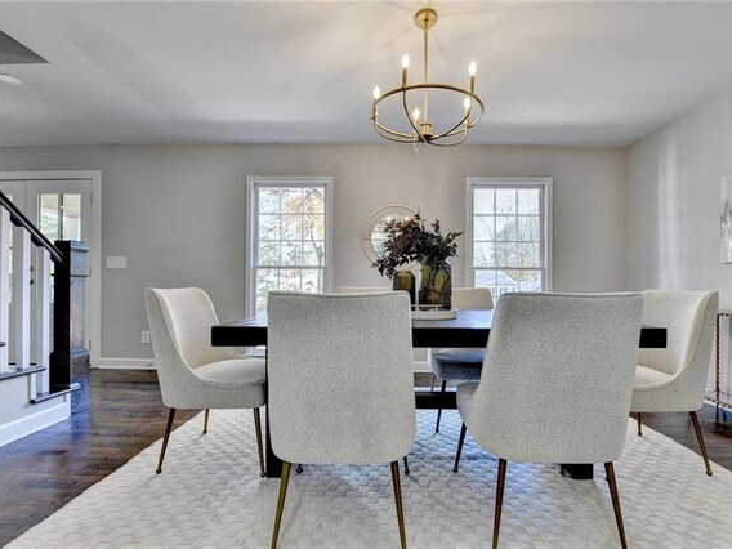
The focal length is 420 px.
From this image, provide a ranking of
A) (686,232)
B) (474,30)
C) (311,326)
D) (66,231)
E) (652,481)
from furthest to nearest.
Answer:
(66,231), (686,232), (474,30), (652,481), (311,326)

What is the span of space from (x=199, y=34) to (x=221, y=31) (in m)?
0.14

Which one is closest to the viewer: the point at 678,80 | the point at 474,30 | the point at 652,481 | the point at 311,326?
the point at 311,326

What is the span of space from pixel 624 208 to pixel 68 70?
16.6 feet

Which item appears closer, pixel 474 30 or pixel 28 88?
pixel 474 30

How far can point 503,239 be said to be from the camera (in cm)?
445

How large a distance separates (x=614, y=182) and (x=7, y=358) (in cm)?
533

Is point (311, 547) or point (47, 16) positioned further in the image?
point (47, 16)

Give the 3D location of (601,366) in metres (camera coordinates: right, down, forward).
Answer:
(0.72, 0.28, 1.30)

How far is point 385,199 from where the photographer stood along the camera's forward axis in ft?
14.3

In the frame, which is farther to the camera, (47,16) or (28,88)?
(28,88)

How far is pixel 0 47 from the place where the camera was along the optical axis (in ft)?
8.38

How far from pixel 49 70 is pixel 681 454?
14.8ft

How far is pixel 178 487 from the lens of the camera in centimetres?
183

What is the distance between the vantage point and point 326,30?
2.32m

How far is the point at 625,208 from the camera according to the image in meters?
4.43

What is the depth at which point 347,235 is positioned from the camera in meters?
4.38

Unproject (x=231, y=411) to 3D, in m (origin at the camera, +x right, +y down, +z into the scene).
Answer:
(-0.95, 0.96, 2.91)

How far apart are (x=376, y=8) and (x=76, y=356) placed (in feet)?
9.66

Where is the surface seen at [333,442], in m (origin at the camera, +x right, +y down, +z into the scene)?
(-0.11, 0.55, 1.35)

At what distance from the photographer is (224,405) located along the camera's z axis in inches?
72.2

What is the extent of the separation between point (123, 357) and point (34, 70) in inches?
109

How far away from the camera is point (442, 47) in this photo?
8.17ft
